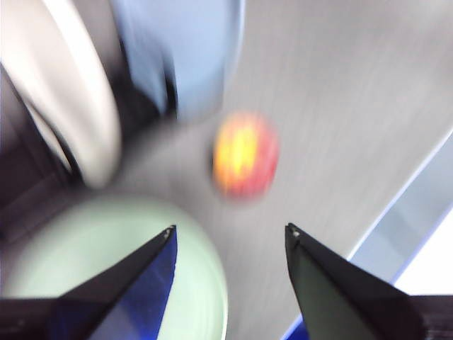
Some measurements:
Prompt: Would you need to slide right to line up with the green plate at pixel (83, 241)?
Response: No.

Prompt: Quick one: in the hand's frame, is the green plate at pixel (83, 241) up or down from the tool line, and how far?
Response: Down by 11.6 cm.

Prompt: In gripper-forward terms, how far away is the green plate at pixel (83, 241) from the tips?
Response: 17.6 cm.

